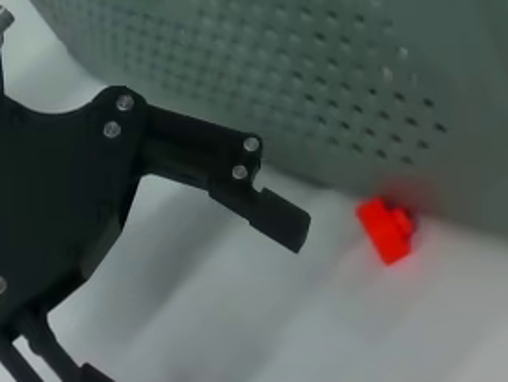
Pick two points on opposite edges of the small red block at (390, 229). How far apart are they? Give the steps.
True size: about 2.0 cm
Edges: (374, 200), (405, 255)
Apparent size = sqrt((405 - 374)^2 + (255 - 200)^2) = 63 px
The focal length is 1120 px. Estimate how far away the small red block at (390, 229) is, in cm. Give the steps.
Distance = focal length * true size / apparent size = 1120 * 2.0 / 63 = 35.6 cm
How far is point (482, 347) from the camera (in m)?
0.340
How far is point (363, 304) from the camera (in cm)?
37.3
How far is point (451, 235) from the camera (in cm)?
37.5
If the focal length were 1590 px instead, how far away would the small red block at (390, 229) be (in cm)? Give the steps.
Distance = focal length * true size / apparent size = 1590 * 2.0 / 63 = 50.5 cm
